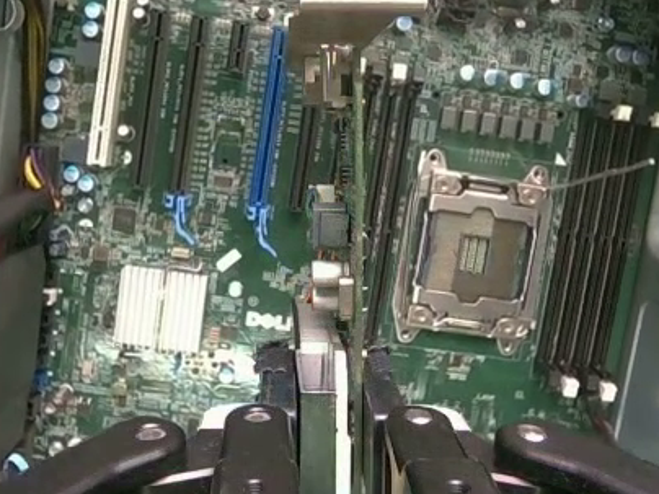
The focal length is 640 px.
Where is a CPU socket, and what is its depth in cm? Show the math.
Location: (475, 237)
Edge pixels: (461, 333), (481, 178)
Size in the image = √((481 - 461)² + (333 - 178)²) = 156 px
Real size ≈ 8.3 cm
Depth = focal length × real size / size in the image = 640 × 8.3 / 156 = 34.1 cm
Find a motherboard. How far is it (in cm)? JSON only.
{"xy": [207, 176], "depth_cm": 32.9}
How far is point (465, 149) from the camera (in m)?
0.334
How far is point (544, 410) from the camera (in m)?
0.347
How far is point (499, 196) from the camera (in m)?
0.334
